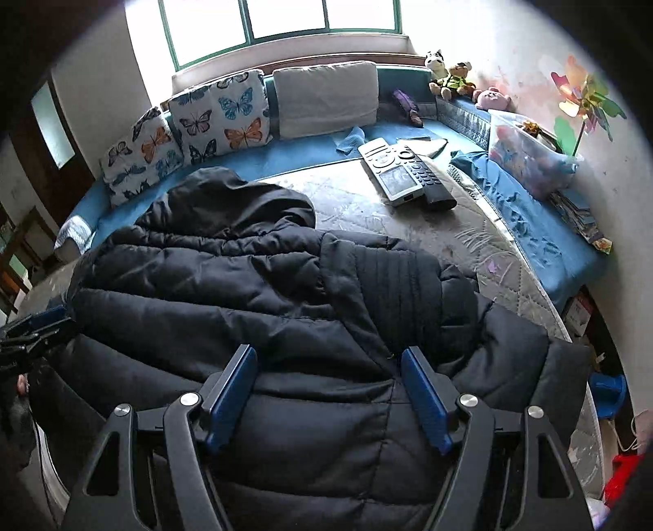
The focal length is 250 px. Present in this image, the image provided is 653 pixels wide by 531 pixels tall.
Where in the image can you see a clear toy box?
(526, 159)

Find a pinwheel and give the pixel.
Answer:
[587,98]

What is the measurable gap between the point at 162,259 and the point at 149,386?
101 millimetres

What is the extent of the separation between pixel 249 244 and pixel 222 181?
0.086m

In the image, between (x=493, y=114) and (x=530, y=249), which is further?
(x=493, y=114)

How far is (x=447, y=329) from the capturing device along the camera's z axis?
0.114m

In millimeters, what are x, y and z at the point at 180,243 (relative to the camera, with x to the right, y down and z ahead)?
(-121, -31, 178)

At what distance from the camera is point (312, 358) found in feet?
0.367

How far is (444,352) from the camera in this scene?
11.2cm

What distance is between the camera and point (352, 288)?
129 mm

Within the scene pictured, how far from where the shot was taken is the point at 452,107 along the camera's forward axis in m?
1.345

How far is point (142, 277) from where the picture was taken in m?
0.152

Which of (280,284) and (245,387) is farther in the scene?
(280,284)

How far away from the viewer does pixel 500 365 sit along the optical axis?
0.098 m

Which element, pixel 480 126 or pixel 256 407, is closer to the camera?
pixel 256 407

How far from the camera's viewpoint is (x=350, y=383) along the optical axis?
0.107 m

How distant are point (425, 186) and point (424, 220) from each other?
0.181 ft

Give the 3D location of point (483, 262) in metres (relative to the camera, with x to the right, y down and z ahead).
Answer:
(0.168, -0.022, 0.235)

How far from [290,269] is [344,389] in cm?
7.4
